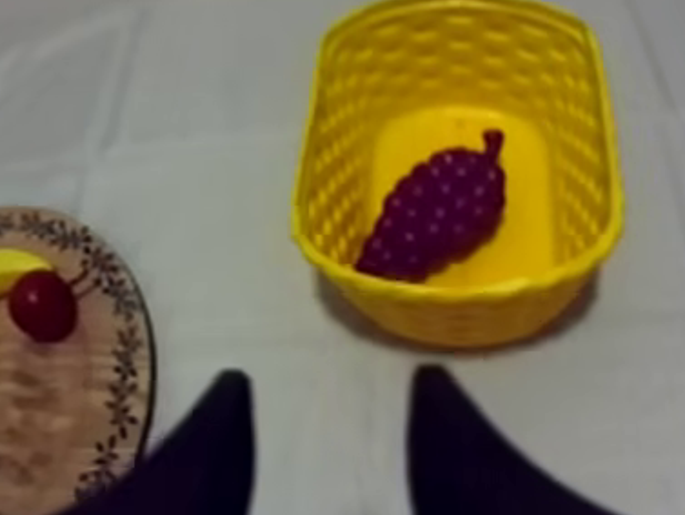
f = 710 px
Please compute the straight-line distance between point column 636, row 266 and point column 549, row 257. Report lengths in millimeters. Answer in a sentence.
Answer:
The Euclidean distance from point column 636, row 266 to point column 549, row 257 measures 61 millimeters.
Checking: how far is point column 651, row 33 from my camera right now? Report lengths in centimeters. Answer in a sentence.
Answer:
From the viewpoint of this photo, point column 651, row 33 is 54.0 centimeters away.
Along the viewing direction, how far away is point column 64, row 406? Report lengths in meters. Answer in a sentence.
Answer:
Along the camera's viewing axis, point column 64, row 406 is 0.448 meters out.
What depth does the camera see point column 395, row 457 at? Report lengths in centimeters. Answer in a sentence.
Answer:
Along the camera's viewing axis, point column 395, row 457 is 40.6 centimeters out.
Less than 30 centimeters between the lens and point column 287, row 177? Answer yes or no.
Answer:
no
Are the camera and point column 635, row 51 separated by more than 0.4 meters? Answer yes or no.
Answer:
yes
